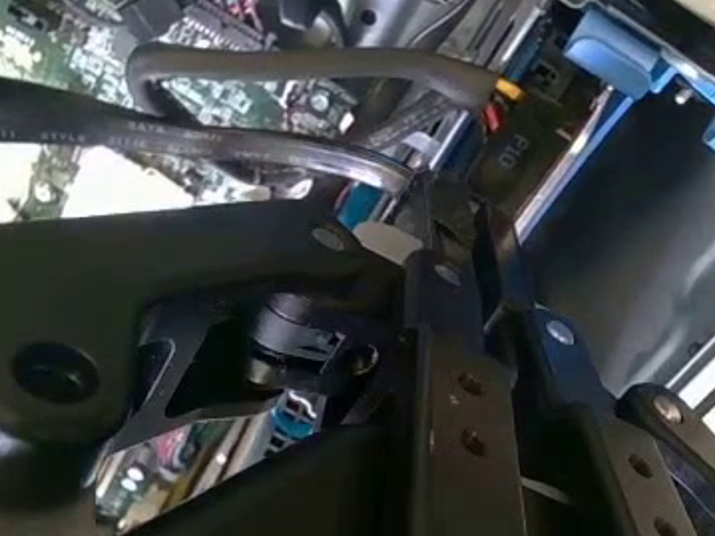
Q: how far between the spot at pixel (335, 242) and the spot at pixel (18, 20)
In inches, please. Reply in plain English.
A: Going straight from the spot at pixel (335, 242) to the spot at pixel (18, 20) covers 10 in.
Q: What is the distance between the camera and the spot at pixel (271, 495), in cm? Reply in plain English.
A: The distance from the camera to the spot at pixel (271, 495) is 8 cm.
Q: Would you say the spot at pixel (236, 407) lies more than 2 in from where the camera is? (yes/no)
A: Yes.
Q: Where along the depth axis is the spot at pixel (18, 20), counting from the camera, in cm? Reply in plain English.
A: Along the camera's viewing axis, the spot at pixel (18, 20) is 31 cm out.
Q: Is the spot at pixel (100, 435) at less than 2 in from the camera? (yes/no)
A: No.
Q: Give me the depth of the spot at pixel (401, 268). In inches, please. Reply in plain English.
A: Relative to the camera, the spot at pixel (401, 268) sits at a depth of 5 in.
